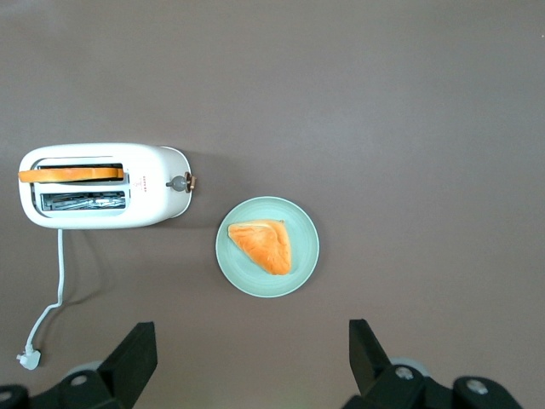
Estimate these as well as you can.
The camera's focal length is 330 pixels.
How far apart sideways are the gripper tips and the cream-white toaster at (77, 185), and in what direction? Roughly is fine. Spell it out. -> Left by two hundred eighty-six millimetres.
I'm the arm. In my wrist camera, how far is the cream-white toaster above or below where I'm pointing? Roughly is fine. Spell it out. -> Up by forty millimetres.
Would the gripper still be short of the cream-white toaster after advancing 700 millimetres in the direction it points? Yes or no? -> No.
